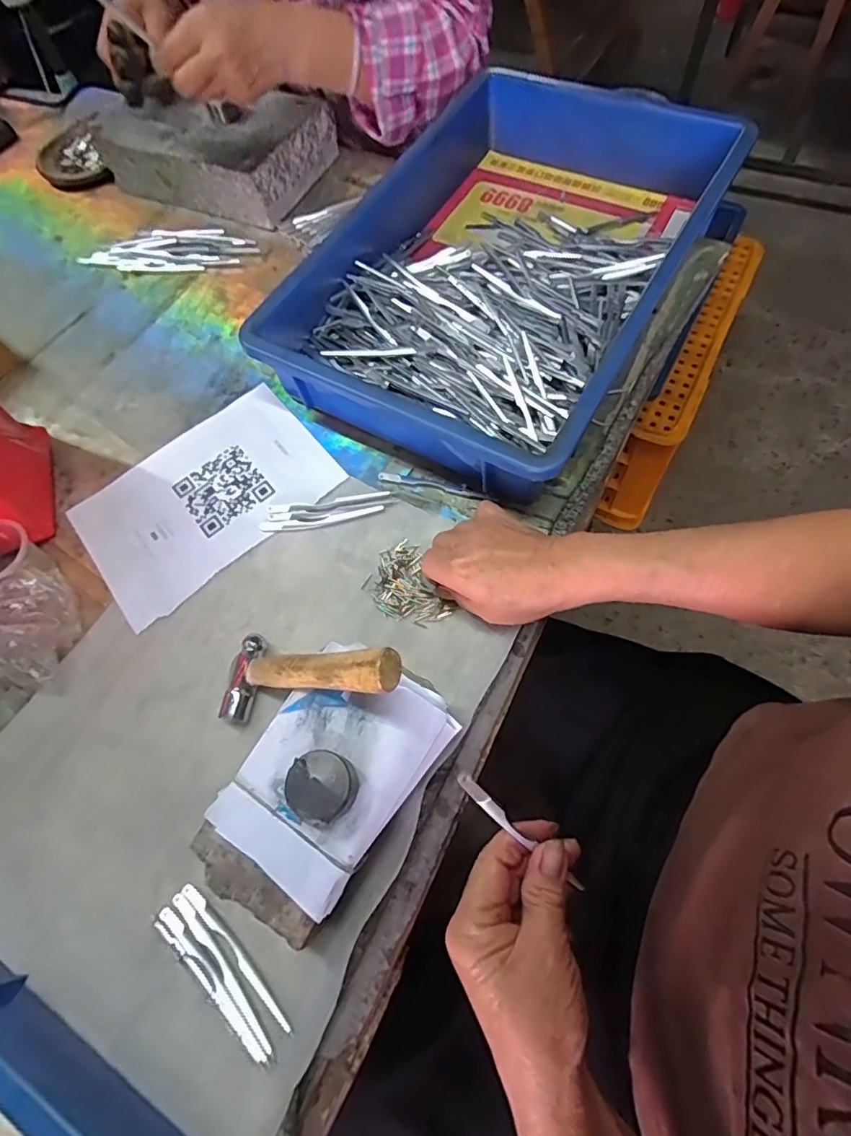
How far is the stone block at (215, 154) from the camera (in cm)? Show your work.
Edges: (100, 156), (338, 142)
Real size across the line of sight ≈ 27.8 cm
Size in pixels = √((338 − 100)² + (156 − 142)²) = 238 px
Focal length ≈ 540 px
Distance = focal length × real size / size in pixels = 540 × 27.8 / 238 = 63.1 cm
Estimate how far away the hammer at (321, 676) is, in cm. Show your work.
Edges: (230, 672), (397, 687)
Real size across the line of sight ≈ 10.7 cm
Size in pixels = √((397 − 230)² + (687 − 672)²) = 168 px
Distance = focal length × real size / size in pixels = 540 × 10.7 / 168 = 34.4 cm
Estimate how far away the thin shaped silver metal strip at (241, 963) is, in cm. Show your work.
Edges: (183, 887), (291, 1027)
Real size across the line of sight ≈ 10.8 cm
Size in pixels = √((291 − 183)² + (1027 − 887)²) = 177 px
Distance = focal length × real size / size in pixels = 540 × 10.8 / 177 = 32.9 cm
